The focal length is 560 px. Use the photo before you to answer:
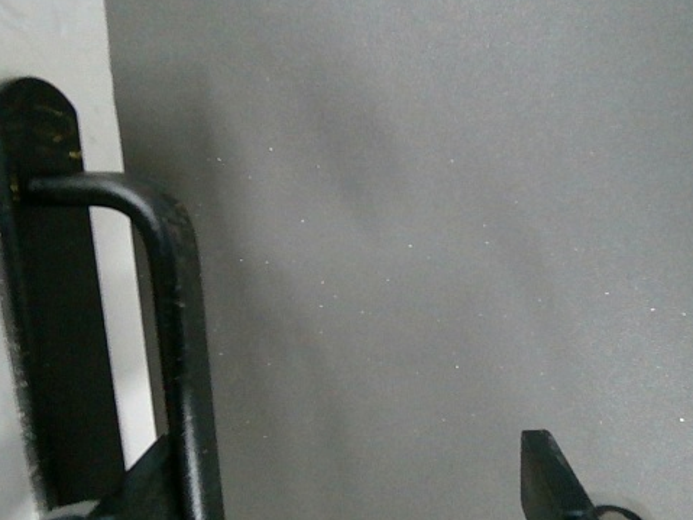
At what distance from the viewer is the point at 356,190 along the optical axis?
0.899 feet

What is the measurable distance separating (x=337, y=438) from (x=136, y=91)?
0.20 metres

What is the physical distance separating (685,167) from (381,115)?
144mm

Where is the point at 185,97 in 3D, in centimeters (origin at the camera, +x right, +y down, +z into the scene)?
(-7.7, -7.9, 27.8)

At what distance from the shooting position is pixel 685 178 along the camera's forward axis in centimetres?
24.7

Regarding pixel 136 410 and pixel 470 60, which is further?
pixel 470 60

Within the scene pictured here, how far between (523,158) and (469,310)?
0.258ft

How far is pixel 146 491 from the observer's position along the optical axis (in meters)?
0.13

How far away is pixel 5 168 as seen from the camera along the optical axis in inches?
5.26

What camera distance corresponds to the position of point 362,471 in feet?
1.00

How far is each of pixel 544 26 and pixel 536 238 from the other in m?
0.10

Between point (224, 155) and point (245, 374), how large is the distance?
0.375ft

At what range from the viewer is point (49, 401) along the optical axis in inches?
5.67

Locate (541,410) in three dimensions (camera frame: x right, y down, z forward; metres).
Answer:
(0.101, 0.078, 0.282)

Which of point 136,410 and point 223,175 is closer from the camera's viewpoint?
point 136,410

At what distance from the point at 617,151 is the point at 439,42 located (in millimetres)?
97

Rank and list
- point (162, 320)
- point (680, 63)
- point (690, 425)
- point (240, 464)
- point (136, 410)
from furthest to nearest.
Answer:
1. point (240, 464)
2. point (690, 425)
3. point (680, 63)
4. point (136, 410)
5. point (162, 320)

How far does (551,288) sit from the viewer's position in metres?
0.27

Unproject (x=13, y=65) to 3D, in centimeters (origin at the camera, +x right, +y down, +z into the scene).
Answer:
(-7.9, -4.7, 14.0)

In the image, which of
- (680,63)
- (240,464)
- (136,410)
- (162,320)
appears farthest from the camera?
(240,464)

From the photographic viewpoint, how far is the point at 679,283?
0.26 m

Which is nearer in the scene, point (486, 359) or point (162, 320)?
point (162, 320)

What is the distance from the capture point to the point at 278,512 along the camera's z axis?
1.046 feet
